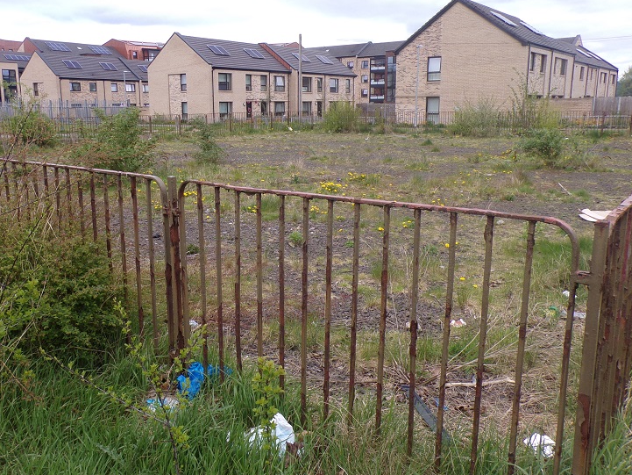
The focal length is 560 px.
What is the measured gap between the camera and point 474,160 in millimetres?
15923

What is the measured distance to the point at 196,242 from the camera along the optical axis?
6548mm

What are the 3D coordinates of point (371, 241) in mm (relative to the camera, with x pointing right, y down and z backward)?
(659, 39, -6819)

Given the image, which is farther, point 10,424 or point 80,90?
point 80,90

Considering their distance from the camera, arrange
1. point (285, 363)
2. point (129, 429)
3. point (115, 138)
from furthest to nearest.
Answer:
point (115, 138)
point (285, 363)
point (129, 429)

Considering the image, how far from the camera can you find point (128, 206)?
314 inches

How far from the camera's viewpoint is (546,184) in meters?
11.7

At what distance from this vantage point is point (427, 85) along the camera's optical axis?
134 feet

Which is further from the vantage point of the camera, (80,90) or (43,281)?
(80,90)

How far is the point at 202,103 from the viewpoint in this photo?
47.4 meters

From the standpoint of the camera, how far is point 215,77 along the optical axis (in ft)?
153

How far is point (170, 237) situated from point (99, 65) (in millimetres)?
60488

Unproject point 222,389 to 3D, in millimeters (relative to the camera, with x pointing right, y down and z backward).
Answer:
(-506, 814, -3047)

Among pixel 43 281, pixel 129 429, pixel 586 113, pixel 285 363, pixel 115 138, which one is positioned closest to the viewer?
pixel 129 429

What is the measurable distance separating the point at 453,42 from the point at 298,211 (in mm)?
34875

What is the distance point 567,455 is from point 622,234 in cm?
96

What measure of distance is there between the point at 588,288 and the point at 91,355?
2.61 metres

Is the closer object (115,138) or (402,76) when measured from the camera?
(115,138)

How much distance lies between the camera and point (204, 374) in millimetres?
3104

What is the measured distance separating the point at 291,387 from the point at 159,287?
154 centimetres

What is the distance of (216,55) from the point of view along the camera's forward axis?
47730mm

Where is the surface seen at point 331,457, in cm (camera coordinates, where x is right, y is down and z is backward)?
(7, 99, -260)

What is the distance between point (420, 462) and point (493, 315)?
2188 millimetres
